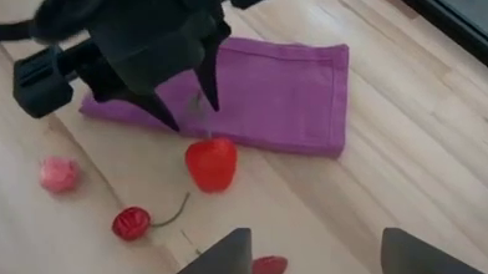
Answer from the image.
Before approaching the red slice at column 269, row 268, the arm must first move 2 cm left and 12 cm down.
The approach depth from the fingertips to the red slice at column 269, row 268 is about 16 cm.
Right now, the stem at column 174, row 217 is 22 cm from the gripper tips.
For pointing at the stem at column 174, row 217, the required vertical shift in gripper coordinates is down.
